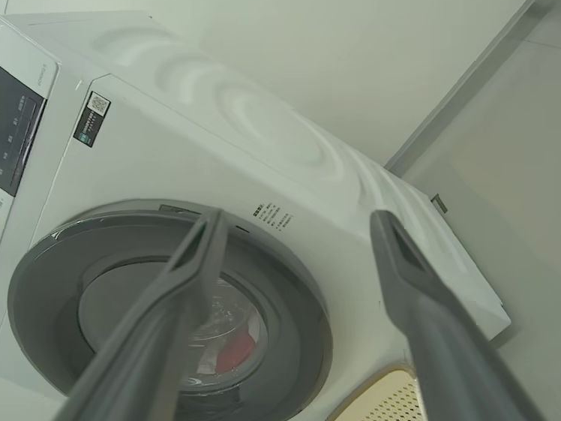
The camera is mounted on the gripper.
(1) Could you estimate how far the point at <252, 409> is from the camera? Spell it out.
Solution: sixty-three centimetres
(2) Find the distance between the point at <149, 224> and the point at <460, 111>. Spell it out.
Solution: ninety-five centimetres
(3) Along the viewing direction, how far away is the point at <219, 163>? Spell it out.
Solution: forty-five centimetres
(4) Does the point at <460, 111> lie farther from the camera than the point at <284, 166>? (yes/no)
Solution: yes
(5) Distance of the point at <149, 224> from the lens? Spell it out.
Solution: forty-seven centimetres
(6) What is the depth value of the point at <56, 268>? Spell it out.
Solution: fifty centimetres
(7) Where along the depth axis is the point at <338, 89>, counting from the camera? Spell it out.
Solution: ninety-eight centimetres
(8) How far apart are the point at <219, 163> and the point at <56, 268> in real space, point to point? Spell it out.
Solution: twenty-eight centimetres
